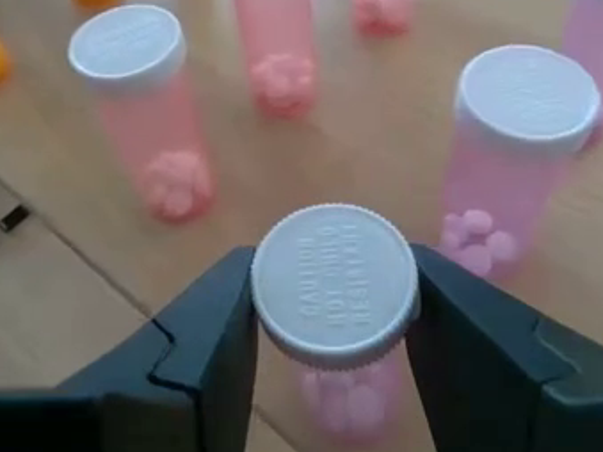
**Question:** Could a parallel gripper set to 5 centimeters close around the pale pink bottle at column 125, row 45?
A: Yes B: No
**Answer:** A

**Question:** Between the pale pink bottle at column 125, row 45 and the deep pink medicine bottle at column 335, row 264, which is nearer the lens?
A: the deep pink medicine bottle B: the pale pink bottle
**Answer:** A

